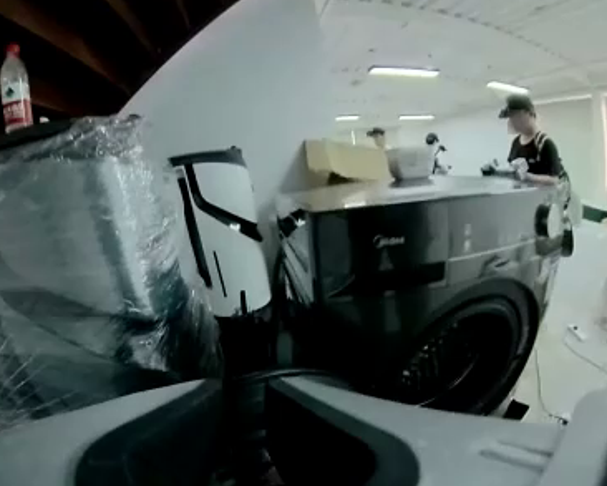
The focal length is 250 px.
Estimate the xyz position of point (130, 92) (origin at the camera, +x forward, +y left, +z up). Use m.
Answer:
(1.238, 1.061, 1.017)

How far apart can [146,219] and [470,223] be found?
0.555 meters

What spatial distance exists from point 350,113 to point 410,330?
16.945 ft

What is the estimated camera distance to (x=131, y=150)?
377 mm

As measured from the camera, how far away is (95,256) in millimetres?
314

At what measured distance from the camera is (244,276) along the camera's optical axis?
1.232 meters

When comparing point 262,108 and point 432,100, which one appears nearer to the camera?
point 262,108

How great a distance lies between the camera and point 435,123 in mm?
5251

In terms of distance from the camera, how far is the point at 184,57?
1323 mm

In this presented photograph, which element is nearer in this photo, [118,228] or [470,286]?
[118,228]

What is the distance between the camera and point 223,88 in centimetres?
145.2

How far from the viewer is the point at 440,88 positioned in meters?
4.801

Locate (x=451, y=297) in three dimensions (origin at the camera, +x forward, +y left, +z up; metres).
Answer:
(0.398, -0.248, -0.086)

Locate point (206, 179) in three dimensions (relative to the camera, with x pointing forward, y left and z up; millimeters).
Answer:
(1086, 440, 301)

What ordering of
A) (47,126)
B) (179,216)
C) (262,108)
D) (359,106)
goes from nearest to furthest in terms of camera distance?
(47,126) → (179,216) → (262,108) → (359,106)

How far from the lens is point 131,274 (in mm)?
368

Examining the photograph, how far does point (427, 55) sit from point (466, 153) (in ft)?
9.494

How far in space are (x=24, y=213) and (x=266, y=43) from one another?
1820mm

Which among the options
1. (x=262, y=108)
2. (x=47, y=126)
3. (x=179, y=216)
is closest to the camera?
(x=47, y=126)

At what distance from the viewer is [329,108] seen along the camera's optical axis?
171.0cm

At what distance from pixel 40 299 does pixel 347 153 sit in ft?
4.218

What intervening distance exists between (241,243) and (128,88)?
1273mm

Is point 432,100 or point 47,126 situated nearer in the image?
point 47,126
